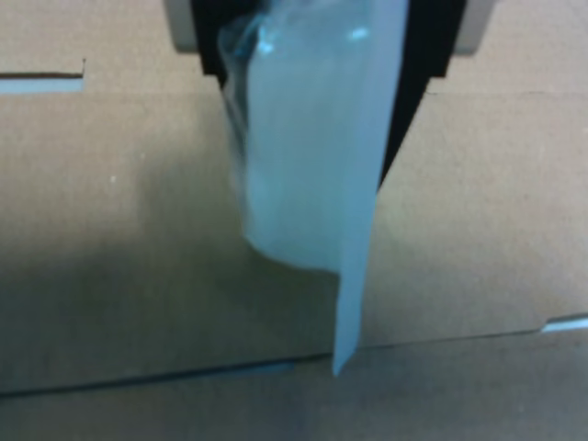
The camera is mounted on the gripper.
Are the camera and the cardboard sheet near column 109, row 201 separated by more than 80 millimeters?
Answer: yes
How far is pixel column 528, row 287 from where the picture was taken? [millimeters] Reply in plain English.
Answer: Looking through the camera, pixel column 528, row 287 is about 125 millimeters away.
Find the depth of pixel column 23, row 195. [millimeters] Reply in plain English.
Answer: Seen from the camera, pixel column 23, row 195 lies at a depth of 120 millimeters.
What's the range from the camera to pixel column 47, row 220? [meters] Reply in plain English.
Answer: Pixel column 47, row 220 has a depth from the camera of 0.117 meters.
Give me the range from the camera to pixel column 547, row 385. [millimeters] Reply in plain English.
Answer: Pixel column 547, row 385 sits 110 millimeters from the camera.
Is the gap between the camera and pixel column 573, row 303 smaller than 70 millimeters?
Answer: no
